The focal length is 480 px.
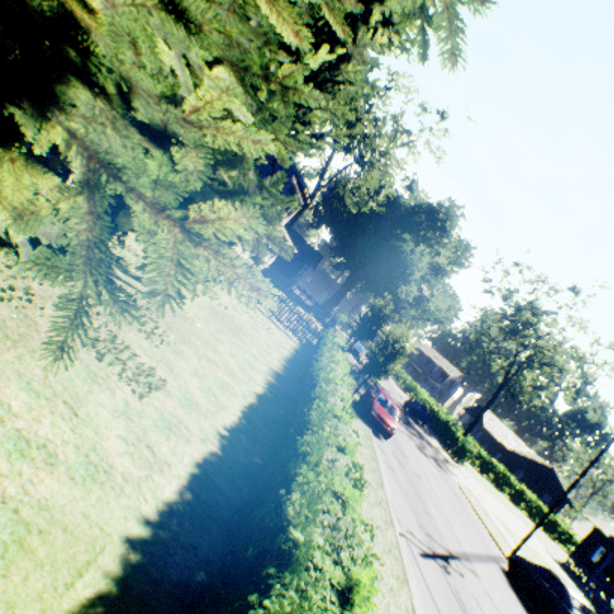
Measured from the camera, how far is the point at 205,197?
517 cm

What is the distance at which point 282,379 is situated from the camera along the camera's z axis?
18641mm

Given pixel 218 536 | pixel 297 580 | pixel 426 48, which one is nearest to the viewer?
pixel 297 580

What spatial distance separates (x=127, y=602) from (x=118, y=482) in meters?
1.76

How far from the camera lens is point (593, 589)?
31.8 metres

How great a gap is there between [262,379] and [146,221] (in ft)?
44.3

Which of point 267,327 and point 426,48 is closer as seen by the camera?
point 426,48

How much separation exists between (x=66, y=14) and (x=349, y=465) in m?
6.80

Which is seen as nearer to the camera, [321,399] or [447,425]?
[321,399]

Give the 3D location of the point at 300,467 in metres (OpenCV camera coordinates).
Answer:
(-0.06, 2.26, 6.91)

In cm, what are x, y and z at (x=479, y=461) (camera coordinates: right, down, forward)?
(2078, 1847, 5601)

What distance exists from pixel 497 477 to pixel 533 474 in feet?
34.9

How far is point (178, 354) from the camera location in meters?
12.4

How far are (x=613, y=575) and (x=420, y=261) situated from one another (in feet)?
147

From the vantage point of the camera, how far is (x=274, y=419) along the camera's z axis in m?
13.8

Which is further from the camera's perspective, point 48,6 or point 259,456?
point 259,456

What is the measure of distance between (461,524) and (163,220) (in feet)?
72.7

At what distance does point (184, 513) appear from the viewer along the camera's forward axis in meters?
7.08

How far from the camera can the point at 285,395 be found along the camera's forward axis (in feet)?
55.9

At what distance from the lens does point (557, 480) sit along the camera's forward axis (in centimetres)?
6267

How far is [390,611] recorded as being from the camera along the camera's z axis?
888cm

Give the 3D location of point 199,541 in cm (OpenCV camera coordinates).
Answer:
(-141, 317, 681)

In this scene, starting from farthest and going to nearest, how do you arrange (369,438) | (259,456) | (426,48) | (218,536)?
(369,438)
(259,456)
(218,536)
(426,48)
